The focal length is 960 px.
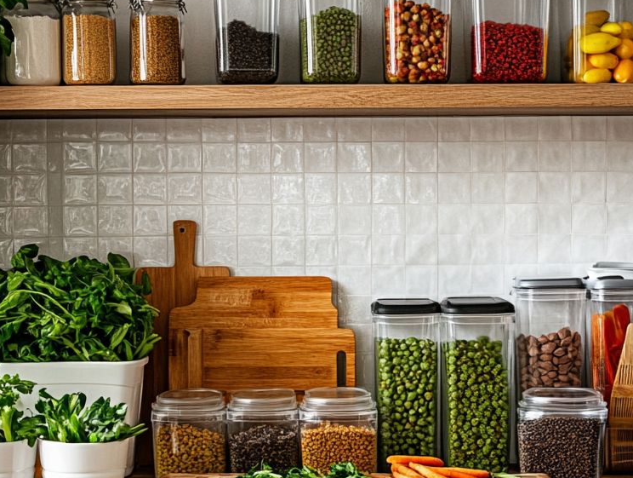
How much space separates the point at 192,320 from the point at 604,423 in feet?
2.76

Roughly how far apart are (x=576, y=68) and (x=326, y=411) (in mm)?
780

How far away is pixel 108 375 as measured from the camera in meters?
1.78

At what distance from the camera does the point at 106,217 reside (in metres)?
2.05

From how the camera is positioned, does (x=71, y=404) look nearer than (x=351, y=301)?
Yes

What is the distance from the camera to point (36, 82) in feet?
5.95

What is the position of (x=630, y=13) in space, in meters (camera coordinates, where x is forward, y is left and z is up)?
(1.78, -0.58, 0.42)

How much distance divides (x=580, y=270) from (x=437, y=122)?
43cm

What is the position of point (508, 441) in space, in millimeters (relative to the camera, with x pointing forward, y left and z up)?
(1821, -367, -388)

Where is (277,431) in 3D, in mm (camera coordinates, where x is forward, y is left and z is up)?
(1789, 72, -358)

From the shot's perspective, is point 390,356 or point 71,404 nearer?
point 71,404

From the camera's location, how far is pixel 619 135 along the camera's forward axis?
201 centimetres

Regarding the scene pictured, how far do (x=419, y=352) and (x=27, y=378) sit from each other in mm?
727

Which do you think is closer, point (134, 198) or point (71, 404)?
point (71, 404)

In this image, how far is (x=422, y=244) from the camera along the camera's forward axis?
2.02m

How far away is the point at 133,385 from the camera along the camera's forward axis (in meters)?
1.82

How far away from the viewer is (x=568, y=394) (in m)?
1.75

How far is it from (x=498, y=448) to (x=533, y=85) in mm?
677

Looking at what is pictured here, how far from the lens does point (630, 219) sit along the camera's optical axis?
6.59ft

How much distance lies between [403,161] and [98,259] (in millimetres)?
674

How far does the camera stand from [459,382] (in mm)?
1816
